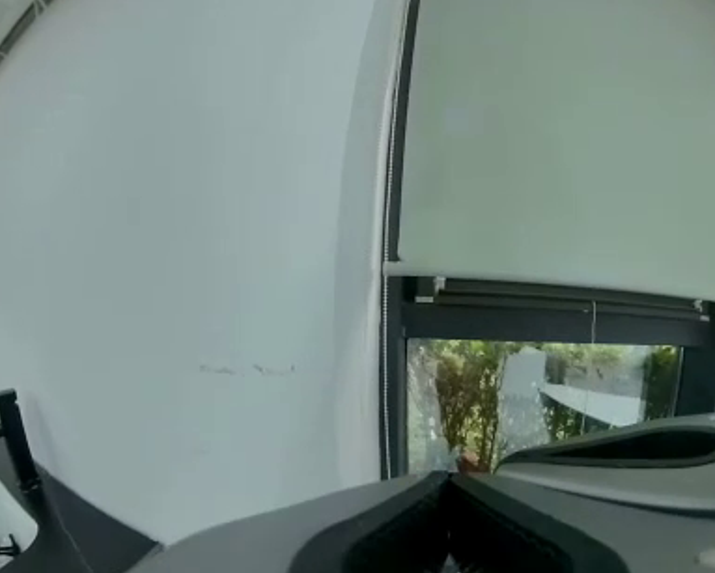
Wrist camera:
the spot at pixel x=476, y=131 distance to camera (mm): 405
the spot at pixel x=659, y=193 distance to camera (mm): 315
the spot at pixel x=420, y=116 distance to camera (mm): 429
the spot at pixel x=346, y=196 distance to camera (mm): 284
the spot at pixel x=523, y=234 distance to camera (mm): 373
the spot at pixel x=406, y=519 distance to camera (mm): 64
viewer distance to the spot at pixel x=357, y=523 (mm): 60
